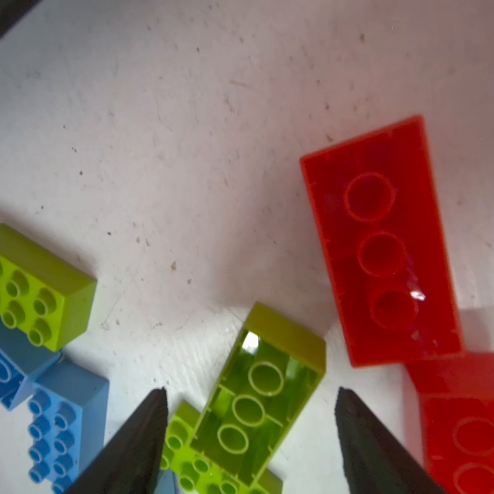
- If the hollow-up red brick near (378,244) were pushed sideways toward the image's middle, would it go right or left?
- left
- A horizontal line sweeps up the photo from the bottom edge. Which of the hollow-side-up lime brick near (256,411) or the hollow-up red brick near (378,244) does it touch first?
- the hollow-side-up lime brick
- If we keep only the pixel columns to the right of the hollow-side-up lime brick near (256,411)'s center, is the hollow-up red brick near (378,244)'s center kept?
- yes
